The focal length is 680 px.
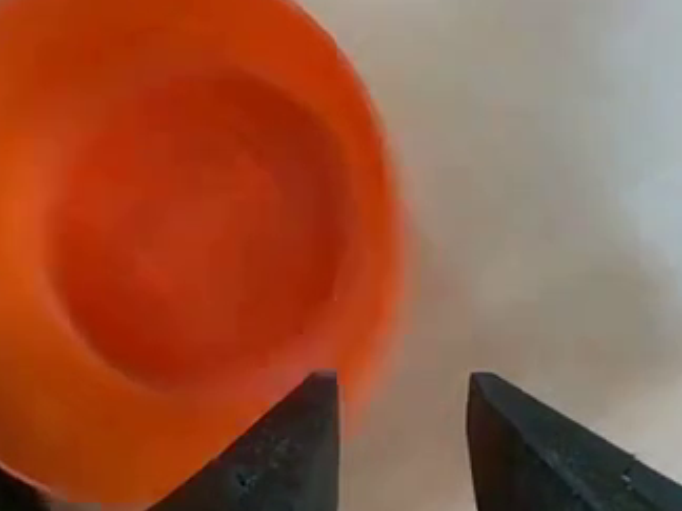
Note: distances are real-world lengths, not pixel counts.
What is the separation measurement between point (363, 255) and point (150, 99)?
7.0cm

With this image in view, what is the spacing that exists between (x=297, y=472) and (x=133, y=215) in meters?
0.131

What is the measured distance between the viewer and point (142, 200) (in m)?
0.185

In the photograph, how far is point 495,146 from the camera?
174mm

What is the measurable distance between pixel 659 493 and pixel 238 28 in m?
0.141

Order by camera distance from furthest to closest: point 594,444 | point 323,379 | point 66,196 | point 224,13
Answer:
point 66,196 > point 224,13 > point 323,379 > point 594,444

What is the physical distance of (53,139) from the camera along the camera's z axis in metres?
0.182

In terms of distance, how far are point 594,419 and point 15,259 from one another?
16.0 cm

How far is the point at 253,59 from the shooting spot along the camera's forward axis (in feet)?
0.572

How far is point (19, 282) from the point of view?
0.184 metres

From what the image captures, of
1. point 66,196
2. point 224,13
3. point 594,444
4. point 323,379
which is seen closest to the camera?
point 594,444

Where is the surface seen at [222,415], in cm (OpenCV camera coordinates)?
(-3.2, 4.3, 18.2)

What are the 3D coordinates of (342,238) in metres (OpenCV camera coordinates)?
(0.000, -0.004, 0.178)

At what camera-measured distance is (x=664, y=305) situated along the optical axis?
0.563 ft

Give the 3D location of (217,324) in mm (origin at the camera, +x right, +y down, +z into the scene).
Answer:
(-34, 19, 185)

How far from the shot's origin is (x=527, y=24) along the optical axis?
17.0cm

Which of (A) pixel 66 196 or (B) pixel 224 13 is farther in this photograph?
(A) pixel 66 196

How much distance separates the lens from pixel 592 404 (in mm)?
176

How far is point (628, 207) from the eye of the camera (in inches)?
6.72

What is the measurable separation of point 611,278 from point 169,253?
116mm

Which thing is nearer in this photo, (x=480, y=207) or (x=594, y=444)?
(x=594, y=444)

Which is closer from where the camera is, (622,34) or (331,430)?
(331,430)

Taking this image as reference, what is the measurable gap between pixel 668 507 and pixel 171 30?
15.2cm
